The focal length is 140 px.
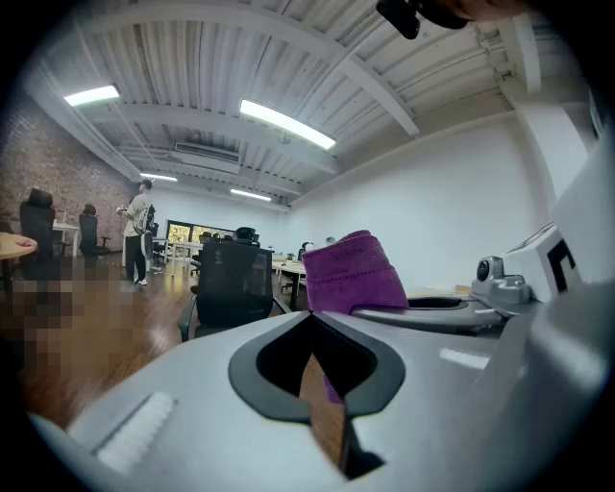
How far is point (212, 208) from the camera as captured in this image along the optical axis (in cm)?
451.6

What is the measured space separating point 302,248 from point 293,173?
80.46 inches

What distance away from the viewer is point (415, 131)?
1.310m

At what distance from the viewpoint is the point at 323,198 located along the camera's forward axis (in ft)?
11.164

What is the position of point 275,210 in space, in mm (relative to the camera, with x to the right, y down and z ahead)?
(-1284, -1244, 5584)

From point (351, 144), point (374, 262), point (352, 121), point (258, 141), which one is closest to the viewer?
point (374, 262)

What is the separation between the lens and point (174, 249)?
2.548 m

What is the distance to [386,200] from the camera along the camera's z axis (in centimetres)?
195.2

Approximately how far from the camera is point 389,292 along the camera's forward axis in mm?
104

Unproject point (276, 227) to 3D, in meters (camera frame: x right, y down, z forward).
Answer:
(-1.251, -0.601, 5.654)

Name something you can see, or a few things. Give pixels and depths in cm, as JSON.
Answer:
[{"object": "chair", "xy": [230, 283], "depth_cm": 84.6}, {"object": "cloth", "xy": [354, 273], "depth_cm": 11.9}]

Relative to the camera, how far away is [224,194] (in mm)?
4299

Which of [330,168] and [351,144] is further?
[330,168]

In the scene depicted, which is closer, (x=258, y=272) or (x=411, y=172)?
(x=258, y=272)

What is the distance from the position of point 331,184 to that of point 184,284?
12.278 ft

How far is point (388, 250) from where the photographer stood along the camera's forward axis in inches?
73.60

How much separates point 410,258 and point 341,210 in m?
1.594

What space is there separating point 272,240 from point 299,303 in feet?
11.485
